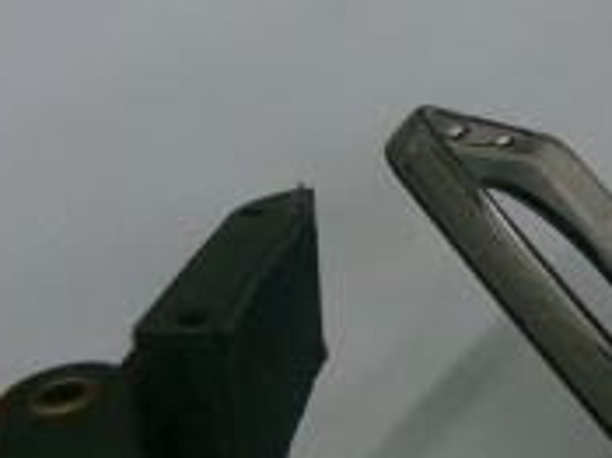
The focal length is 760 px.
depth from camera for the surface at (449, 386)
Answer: 23.4 cm.
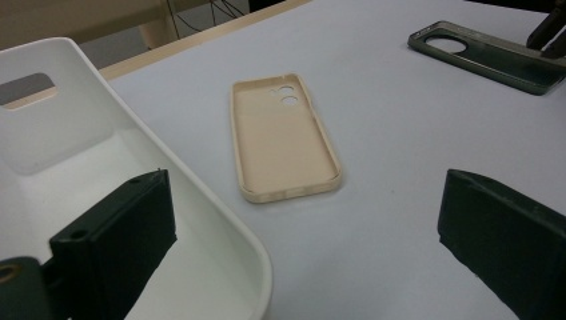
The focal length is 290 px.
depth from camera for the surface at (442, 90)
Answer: 31.7 cm.
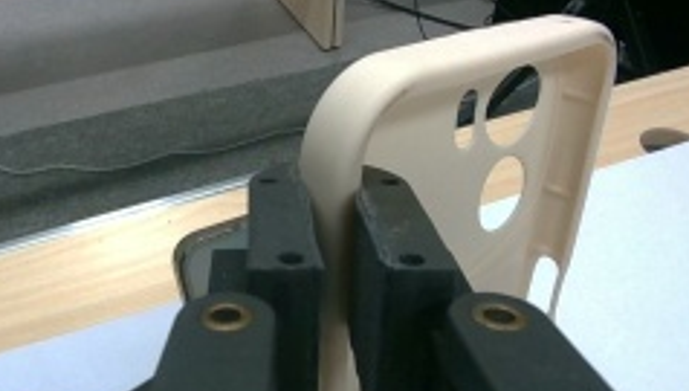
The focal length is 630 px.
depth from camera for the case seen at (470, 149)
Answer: 16.9 cm.
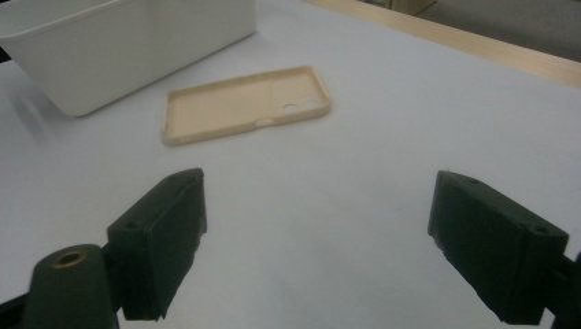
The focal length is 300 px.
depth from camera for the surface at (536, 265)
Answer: 6.4 cm.
